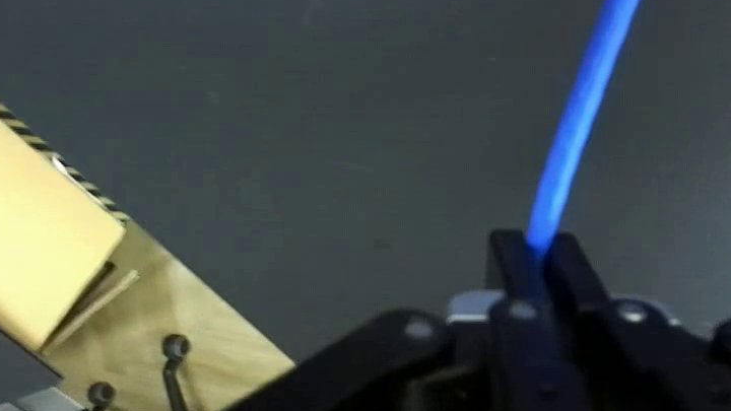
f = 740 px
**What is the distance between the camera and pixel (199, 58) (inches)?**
14.6 in

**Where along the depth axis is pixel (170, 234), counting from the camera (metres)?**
0.462 m

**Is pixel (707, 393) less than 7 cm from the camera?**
no

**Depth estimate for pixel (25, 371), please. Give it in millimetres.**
1126 mm

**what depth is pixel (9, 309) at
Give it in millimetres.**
1134 mm

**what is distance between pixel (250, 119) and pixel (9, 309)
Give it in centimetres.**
90.1 cm

